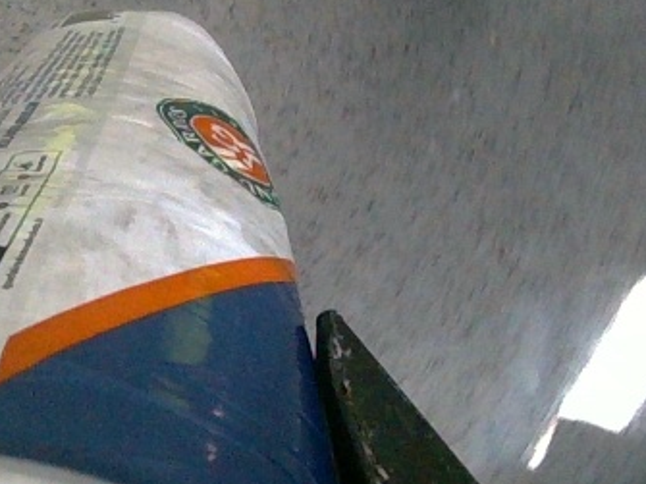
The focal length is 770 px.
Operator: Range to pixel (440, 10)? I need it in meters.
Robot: 0.37
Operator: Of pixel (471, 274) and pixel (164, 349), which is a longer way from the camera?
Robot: pixel (471, 274)
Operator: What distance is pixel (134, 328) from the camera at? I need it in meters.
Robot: 0.07
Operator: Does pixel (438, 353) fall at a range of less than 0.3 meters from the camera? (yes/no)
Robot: no
